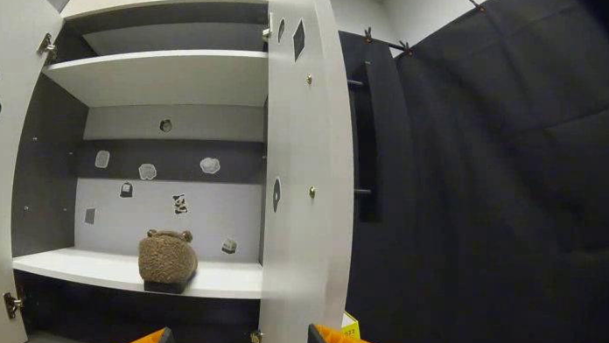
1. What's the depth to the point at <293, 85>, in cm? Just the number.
27.0
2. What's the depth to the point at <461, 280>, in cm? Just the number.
69.9
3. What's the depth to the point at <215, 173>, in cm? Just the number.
68.9
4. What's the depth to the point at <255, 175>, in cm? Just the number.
72.0
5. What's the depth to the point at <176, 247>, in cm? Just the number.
32.2
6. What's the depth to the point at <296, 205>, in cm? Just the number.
23.8
